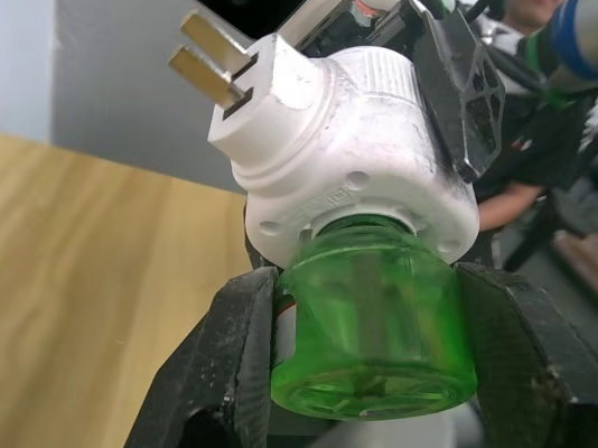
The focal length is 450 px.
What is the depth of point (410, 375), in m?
0.077
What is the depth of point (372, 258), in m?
0.084
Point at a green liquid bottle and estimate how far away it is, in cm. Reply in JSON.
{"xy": [370, 336], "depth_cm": 7.5}
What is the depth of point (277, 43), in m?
0.093
